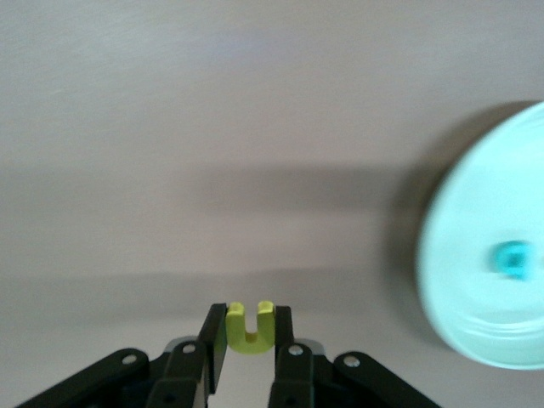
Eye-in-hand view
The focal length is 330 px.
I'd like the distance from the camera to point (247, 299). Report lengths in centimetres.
23.3 cm from the camera.
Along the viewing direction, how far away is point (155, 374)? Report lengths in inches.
The depth is 4.4 in.
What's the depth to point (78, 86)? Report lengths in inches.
Looks like 7.4 in.
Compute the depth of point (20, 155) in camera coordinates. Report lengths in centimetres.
I'd estimate 19.4 cm.
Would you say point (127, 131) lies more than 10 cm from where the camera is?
Yes
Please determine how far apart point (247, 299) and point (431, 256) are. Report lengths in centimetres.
I'd say 12.8 cm.
